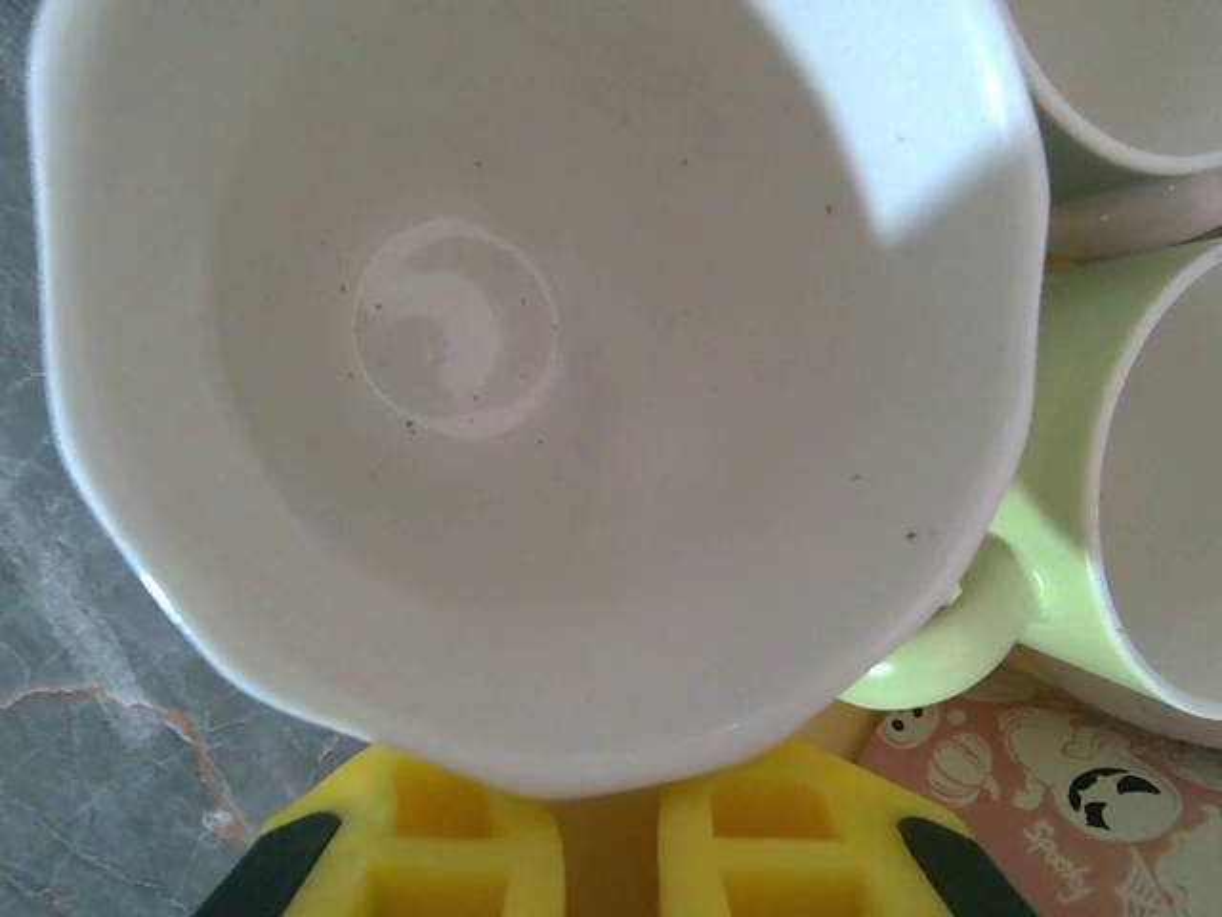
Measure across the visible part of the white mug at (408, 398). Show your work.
True size ≈ 7.9 cm
Edge pixels: (52, 398), (1028, 398)
Size in the image = 1028 - 52 = 976 px
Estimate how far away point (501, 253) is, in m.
0.12
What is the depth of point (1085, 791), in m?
0.17
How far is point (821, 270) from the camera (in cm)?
9.1
